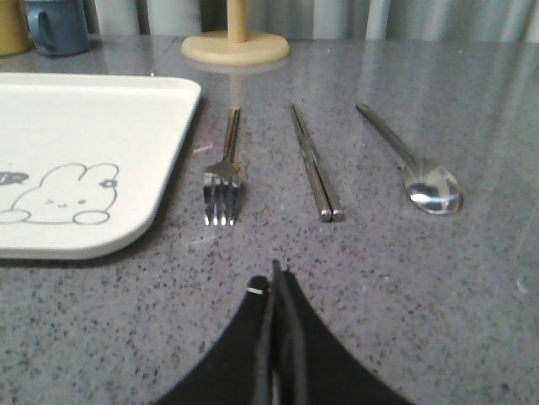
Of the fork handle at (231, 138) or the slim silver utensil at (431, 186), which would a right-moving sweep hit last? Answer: the slim silver utensil
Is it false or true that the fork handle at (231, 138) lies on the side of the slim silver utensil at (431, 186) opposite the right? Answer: true
